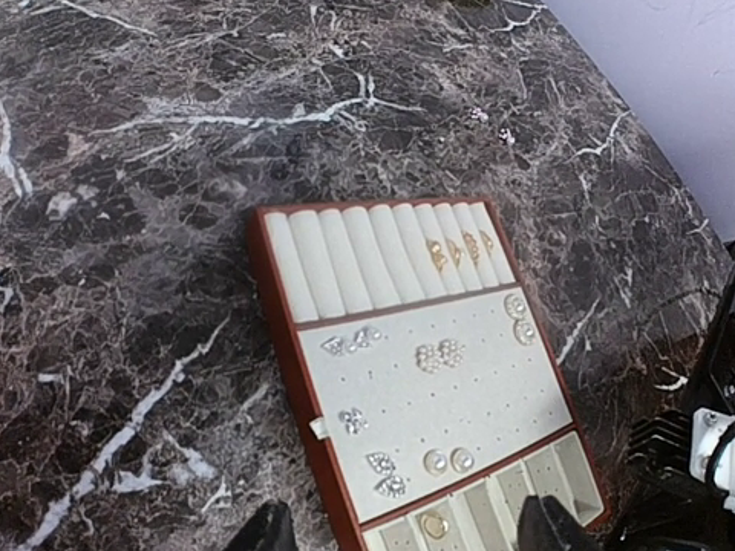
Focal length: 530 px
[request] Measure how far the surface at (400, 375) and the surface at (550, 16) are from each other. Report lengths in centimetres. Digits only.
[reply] 55
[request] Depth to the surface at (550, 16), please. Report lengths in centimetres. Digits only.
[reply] 58
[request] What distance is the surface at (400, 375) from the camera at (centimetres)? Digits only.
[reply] 24
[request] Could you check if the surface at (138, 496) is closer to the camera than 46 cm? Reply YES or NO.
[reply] YES
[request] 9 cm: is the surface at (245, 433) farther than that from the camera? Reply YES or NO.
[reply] YES
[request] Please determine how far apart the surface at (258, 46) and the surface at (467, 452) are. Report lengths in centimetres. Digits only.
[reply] 28
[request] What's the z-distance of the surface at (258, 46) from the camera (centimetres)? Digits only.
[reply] 32
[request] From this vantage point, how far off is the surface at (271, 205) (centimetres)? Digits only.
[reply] 28
